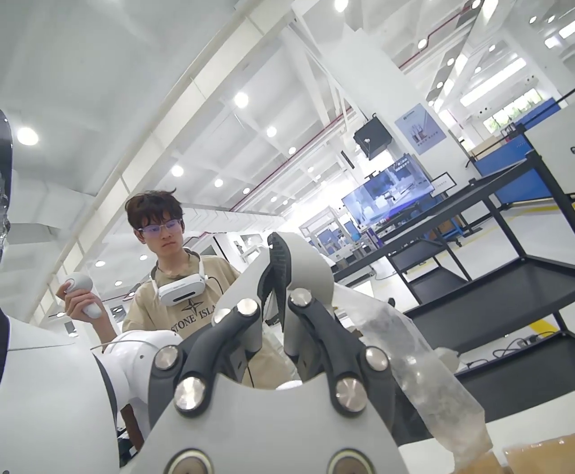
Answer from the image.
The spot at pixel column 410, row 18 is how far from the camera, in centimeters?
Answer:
About 343.1 cm.
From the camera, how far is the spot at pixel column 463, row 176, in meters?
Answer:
About 2.850 m.
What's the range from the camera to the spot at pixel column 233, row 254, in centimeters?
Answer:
About 540.5 cm.
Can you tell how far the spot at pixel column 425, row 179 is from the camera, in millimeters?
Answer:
About 2881 mm.
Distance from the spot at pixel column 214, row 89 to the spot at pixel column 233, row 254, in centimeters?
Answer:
About 359.5 cm.
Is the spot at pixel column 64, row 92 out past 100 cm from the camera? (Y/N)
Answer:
Y.
